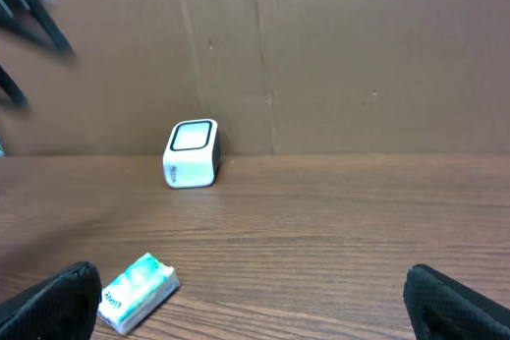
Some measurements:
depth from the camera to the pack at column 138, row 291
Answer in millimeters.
About 317 millimeters.

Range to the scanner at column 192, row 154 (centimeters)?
About 55.3 centimeters.

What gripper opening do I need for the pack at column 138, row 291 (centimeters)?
About 5.1 centimeters.

